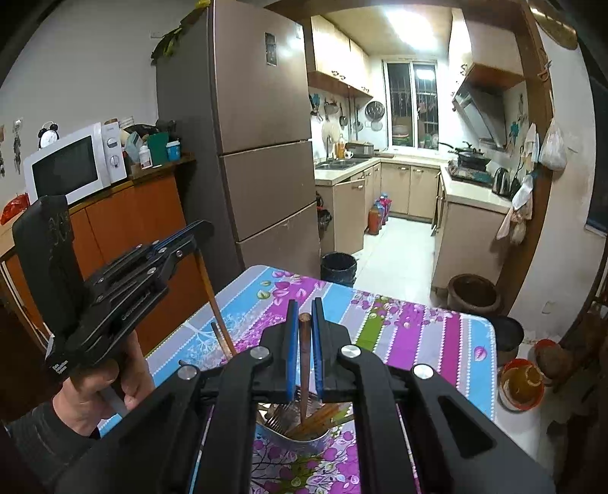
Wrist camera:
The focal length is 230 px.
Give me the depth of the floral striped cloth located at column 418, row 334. Maybe 47.5 centimetres.
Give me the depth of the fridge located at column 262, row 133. Maybe 85.4 centimetres.
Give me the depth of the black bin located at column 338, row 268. Maybe 176.1 centimetres.
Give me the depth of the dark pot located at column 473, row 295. Maybe 127.1 centimetres.
